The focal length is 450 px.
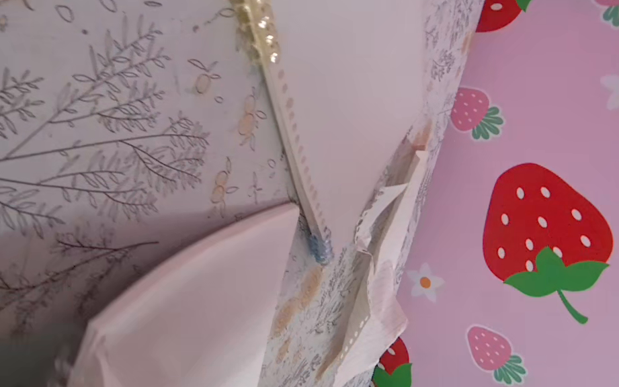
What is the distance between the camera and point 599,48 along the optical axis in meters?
0.627

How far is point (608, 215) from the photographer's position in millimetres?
655

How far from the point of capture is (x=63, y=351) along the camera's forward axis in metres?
0.171

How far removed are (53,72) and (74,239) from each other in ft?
0.188

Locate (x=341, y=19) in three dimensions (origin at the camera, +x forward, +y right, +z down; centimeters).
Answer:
(25.1, 1.7, -9.2)

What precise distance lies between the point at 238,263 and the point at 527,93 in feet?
1.919

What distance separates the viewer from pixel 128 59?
5.82 inches

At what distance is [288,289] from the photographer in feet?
1.114

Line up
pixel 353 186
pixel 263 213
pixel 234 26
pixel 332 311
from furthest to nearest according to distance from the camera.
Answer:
pixel 332 311 > pixel 353 186 > pixel 263 213 > pixel 234 26

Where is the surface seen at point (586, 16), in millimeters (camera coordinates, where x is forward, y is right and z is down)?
(627, 372, -227)

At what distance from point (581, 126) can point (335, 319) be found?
1.457 feet

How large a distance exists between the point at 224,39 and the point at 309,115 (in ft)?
0.260

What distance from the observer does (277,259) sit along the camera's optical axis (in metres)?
0.284

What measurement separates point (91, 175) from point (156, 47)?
49mm

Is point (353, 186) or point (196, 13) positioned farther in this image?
point (353, 186)

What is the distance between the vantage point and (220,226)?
233 millimetres

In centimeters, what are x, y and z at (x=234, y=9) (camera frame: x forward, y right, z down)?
(18.6, -3.3, -7.4)

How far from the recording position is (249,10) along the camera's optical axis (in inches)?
7.02

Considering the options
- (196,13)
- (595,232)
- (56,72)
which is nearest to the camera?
(56,72)

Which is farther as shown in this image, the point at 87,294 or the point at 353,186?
the point at 353,186

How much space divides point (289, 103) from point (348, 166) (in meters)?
0.113

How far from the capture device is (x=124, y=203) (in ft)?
0.558
